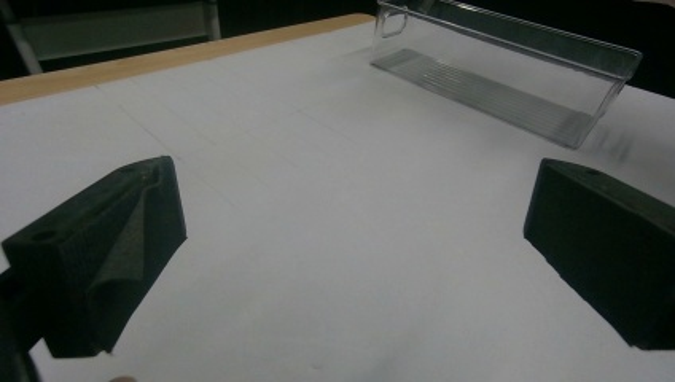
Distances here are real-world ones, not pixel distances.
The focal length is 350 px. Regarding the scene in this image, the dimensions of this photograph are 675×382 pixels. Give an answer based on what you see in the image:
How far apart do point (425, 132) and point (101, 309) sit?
0.995 feet

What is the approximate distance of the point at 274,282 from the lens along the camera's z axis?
0.608ft

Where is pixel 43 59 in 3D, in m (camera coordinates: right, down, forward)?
(-1.118, -0.500, 1.308)

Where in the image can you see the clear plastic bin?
(508, 72)

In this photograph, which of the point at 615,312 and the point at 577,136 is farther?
the point at 577,136

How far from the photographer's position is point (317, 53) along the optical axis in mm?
452

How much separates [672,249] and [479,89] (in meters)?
0.34

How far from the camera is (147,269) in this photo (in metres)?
0.07

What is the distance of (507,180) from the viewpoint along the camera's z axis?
0.28 metres

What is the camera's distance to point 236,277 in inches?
7.26

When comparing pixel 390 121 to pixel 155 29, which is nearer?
pixel 390 121

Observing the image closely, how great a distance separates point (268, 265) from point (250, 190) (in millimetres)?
66

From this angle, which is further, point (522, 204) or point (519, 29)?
point (519, 29)

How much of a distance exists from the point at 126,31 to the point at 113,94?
1.47 meters

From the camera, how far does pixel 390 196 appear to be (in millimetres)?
249

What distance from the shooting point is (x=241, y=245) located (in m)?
0.20

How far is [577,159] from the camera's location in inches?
12.55

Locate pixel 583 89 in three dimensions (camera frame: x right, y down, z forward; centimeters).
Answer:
(22.8, -9.3, 31.5)
